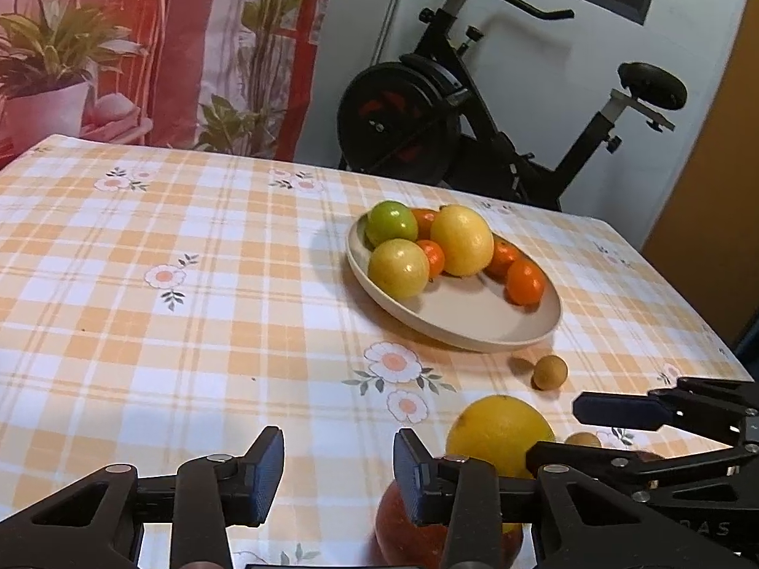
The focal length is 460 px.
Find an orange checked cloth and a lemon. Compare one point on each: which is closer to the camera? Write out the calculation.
Orange checked cloth: pixel (138, 305), depth: about 29.3 cm
Lemon: pixel (460, 230), depth: about 36.9 cm
Depths: 29.3 < 36.9
Closer to the camera: orange checked cloth
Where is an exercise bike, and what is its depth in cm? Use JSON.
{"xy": [401, 111], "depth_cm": 134.4}
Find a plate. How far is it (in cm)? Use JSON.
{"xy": [469, 314], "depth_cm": 36.0}
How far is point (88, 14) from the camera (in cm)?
45.1
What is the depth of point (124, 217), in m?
0.371
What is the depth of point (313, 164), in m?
1.684
